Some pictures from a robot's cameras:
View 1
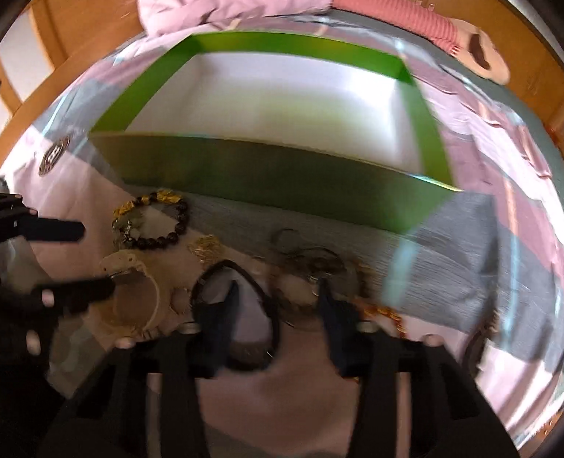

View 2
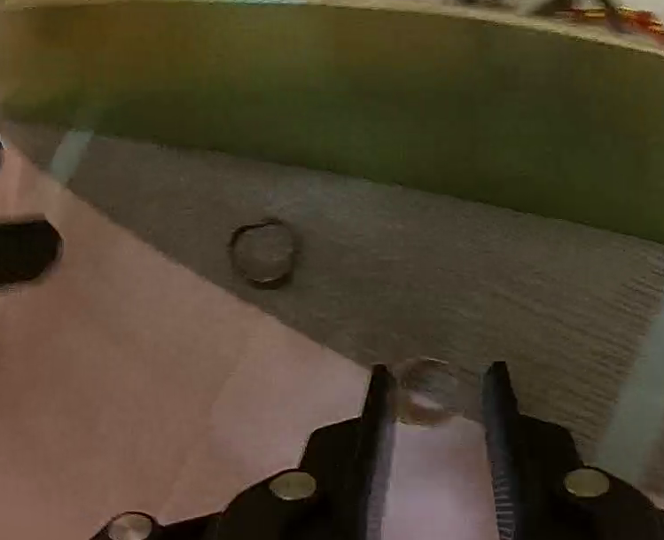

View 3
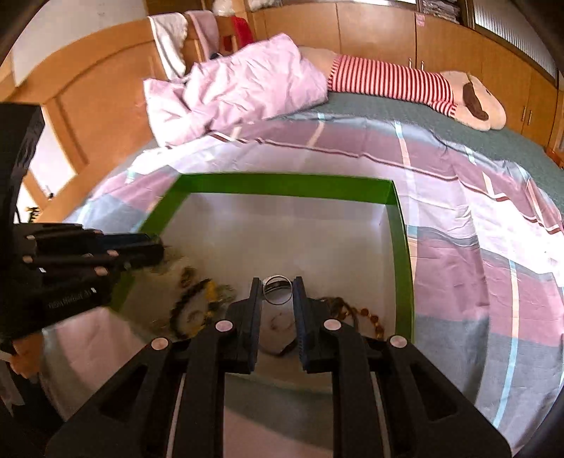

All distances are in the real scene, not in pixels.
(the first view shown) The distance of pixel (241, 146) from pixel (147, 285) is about 5.0 inches.
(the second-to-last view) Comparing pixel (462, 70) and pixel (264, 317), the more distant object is pixel (264, 317).
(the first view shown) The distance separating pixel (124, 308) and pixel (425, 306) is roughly 9.6 inches.
